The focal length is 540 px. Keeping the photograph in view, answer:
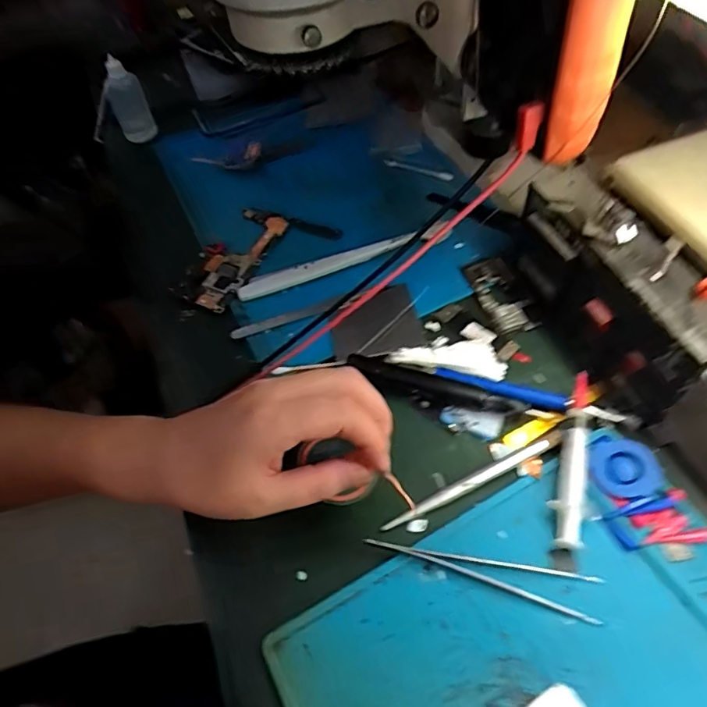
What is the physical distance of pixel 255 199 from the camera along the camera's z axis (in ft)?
1.857

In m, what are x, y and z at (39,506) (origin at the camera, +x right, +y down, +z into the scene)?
(-0.641, 0.313, 1.093)

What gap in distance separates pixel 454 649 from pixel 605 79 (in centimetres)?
29.7

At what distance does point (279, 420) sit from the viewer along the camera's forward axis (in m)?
0.271

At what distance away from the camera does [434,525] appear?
1.062ft

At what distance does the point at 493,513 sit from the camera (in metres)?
0.321

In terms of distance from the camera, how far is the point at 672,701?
0.261m

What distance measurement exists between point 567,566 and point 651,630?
0.048 meters

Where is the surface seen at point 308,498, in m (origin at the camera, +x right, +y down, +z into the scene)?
(-0.024, 0.078, 0.290)

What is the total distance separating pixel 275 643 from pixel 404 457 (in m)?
0.145

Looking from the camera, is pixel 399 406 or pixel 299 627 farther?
pixel 399 406

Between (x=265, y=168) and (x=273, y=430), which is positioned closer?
(x=273, y=430)

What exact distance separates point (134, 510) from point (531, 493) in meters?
1.004

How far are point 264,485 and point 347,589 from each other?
0.263ft

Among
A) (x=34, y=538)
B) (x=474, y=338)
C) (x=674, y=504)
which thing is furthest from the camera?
(x=34, y=538)

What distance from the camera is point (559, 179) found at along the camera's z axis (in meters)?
0.363

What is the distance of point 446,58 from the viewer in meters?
0.395

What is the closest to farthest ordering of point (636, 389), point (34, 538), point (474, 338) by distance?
point (636, 389), point (474, 338), point (34, 538)

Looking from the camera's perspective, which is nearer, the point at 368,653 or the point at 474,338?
the point at 368,653

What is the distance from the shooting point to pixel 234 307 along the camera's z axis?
441mm

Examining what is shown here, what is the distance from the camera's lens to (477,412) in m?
0.360

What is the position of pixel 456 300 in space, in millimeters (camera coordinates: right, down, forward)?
(82, -42, 423)

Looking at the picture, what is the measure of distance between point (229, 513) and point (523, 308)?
0.260 metres
